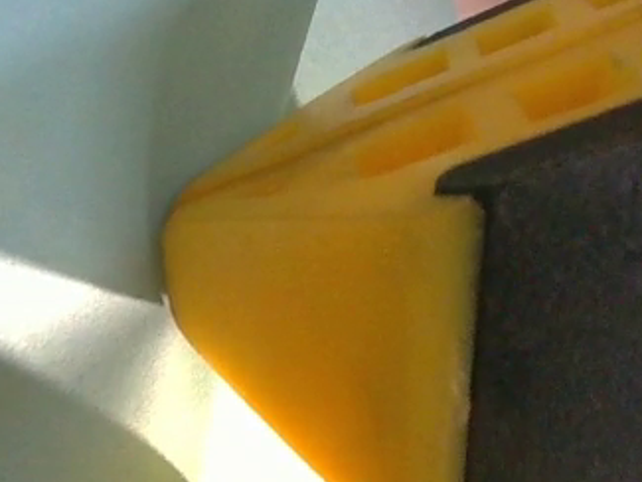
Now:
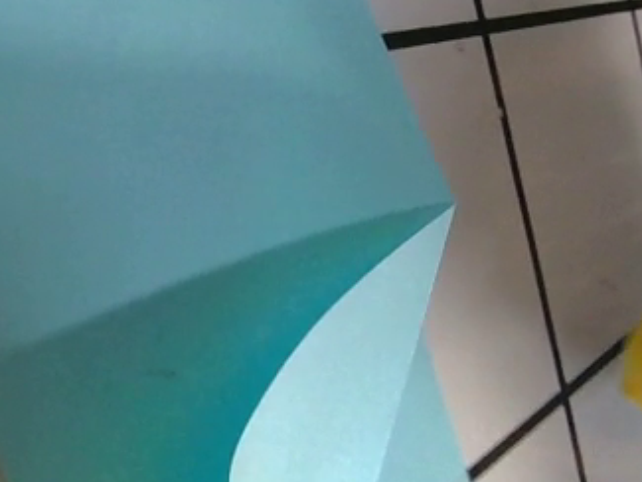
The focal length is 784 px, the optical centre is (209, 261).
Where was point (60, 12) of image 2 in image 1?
out of view
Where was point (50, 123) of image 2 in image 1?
out of view
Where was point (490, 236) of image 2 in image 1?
out of view
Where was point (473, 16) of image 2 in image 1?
out of view
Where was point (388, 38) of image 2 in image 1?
out of view
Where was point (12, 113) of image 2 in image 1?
out of view
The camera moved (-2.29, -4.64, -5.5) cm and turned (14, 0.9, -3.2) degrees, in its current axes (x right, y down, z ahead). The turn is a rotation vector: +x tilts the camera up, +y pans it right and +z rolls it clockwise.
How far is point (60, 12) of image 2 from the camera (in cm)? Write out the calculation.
Match in image 1: out of view, so can't triangulate
Depth ≈ 12.0 cm
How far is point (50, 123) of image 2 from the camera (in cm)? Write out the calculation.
Match in image 1: out of view, so can't triangulate
Depth ≈ 11.7 cm
